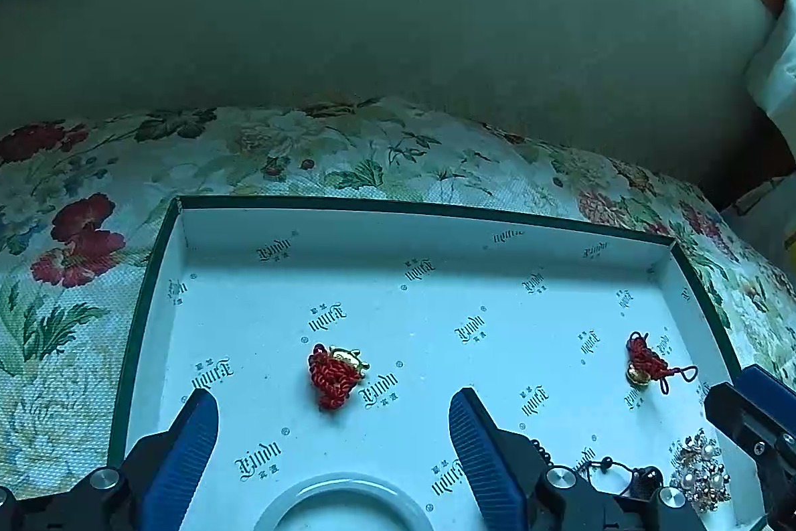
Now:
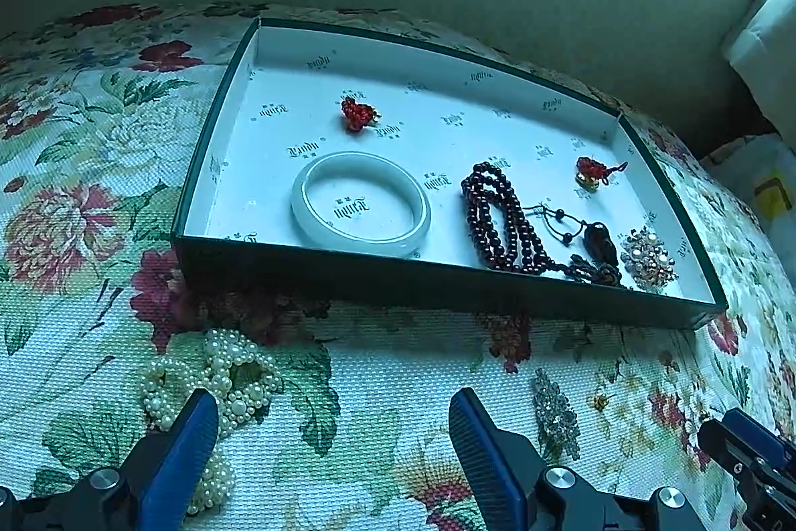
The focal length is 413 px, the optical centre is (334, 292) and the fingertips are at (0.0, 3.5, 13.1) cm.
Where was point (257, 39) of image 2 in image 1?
[182, 226]
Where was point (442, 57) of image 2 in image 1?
[453, 221]
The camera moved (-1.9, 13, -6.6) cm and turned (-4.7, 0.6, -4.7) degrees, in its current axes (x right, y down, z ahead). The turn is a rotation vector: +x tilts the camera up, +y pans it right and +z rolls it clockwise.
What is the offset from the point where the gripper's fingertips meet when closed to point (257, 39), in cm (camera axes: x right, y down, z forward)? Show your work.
Same point in image 1: (182, 226)
Lens distortion: too large to triangulate
Depth: about 25.4 cm
Right of the camera: about -5.5 cm
Down from the camera: about -18.3 cm
Offset = (right, down, depth) - fingertips = (-5.5, -18.3, 25.4) - (0.0, 3.5, 13.1) = (-5.5, -21.8, 12.3) cm
Would closing now pinch that exact spot? no
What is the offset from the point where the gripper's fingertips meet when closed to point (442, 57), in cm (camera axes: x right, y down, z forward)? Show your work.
Same point in image 1: (453, 221)
Lens distortion: too large to triangulate
Depth: about 27.1 cm
Right of the camera: about 8.3 cm
Down from the camera: about -17.9 cm
Offset = (right, down, depth) - fingertips = (8.3, -17.9, 27.1) - (0.0, 3.5, 13.1) = (8.3, -21.4, 14.0) cm
Would closing now pinch that exact spot? no
